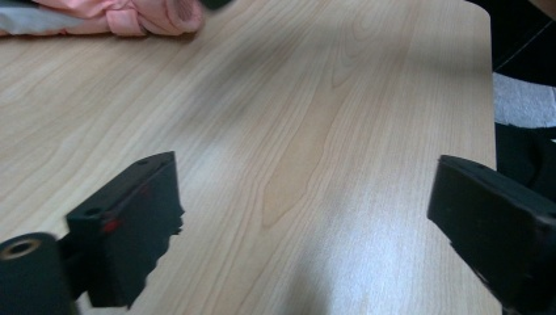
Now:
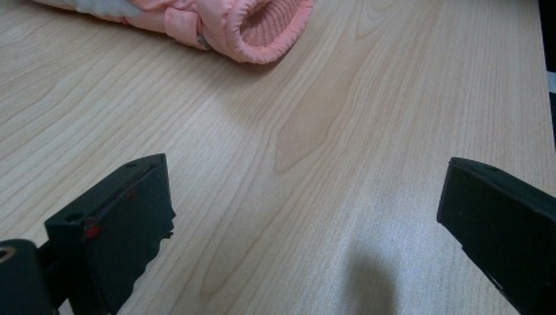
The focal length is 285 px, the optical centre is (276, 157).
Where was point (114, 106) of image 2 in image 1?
[116, 167]
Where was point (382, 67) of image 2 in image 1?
[354, 117]
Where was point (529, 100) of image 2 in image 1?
[478, 145]
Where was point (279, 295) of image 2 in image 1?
out of view
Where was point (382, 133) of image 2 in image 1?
[354, 183]
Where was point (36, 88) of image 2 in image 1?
[40, 150]
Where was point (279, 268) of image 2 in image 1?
out of view
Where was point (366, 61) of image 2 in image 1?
[341, 110]
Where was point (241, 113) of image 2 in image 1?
[231, 169]
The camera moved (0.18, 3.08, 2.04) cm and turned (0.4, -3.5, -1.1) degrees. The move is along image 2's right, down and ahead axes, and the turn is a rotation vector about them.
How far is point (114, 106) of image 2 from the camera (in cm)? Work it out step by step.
In image 1: (116, 167)
Lens distortion: small
With the camera's turn undone = (116, 167) rotated by (-0.4, 3.5, 1.1) degrees = (138, 166)
Disparity in y = 166 - 106 = 60 px
Pixels from centre = 166 - 157 = 9 px
Depth = (focal length * move down - pixels from centre * move ahead) / disparity = (285 * 3.08 - 9 * 2.04) / 60 = (877.8 - 18.36) / 60 = 859.44 / 60 = 14.3 cm
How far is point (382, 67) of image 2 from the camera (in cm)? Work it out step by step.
In image 1: (354, 117)
Lens distortion: small
With the camera's turn undone = (354, 117) rotated by (-0.4, 3.5, 1.1) degrees = (374, 120)
Disparity in y = 120 - 67 = 53 px
Pixels from centre = 120 - 157 = -37 px
Depth = (focal length * move down - pixels from centre * move ahead) / disparity = (285 * 3.08 - (-37) * 2.04) / 53 = (877.8 - (-75.48)) / 53 = 953.28 / 53 = 18.0 cm
